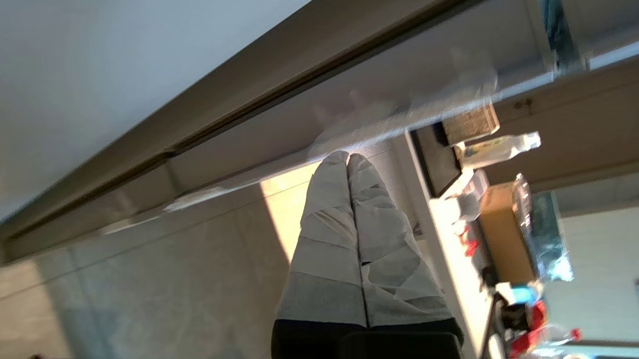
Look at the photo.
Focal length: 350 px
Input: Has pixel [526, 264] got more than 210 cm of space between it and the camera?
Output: Nope.
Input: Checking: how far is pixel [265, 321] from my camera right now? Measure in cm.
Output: 133.5 cm.
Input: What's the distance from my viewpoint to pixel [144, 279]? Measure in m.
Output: 0.984 m.
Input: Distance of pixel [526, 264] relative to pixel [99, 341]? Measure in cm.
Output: 131.5 cm.
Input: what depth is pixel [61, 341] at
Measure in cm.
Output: 89.3 cm.
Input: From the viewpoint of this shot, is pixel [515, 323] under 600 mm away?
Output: Nope.
